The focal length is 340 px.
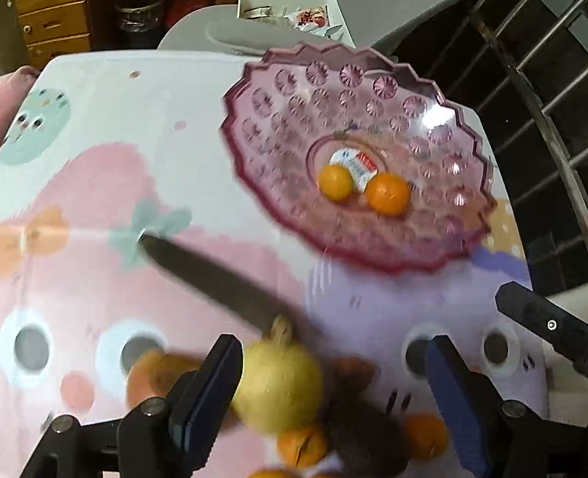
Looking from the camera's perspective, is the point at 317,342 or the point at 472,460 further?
the point at 317,342

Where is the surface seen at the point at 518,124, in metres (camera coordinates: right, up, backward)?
(0.416, 0.226, -0.505)

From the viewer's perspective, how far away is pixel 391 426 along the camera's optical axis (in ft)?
0.687

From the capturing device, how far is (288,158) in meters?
0.329

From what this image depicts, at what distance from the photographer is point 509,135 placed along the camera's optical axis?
1.736 ft

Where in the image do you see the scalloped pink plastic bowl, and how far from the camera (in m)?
(277, 115), 0.325 m

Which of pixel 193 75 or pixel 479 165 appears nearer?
pixel 479 165

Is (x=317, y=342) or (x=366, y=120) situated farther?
(x=366, y=120)

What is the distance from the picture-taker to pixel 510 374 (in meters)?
0.298

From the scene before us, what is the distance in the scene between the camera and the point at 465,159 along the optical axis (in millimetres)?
333

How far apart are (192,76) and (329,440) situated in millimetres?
407

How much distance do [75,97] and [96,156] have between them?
11.0cm

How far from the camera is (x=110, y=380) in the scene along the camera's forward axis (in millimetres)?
224

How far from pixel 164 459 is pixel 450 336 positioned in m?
0.304

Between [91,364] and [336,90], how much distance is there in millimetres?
372

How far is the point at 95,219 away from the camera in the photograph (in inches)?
10.74

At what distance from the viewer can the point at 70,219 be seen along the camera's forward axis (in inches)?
10.51

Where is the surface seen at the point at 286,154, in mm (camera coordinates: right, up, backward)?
(-8, 84, -328)
